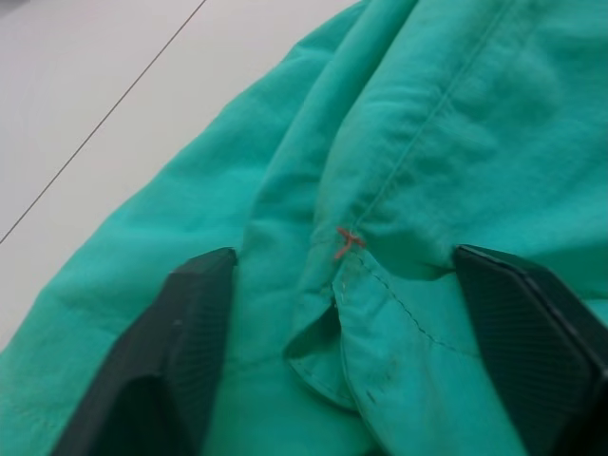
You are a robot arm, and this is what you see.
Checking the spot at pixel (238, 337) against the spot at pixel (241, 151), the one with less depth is the spot at pixel (238, 337).
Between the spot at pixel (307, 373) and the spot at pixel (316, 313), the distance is 0.014m.
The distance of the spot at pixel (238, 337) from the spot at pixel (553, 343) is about 0.064m.
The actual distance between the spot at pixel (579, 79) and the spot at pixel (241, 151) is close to 0.094m.
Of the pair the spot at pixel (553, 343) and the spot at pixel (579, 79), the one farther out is the spot at pixel (579, 79).
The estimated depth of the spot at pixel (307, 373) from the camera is 0.082m.
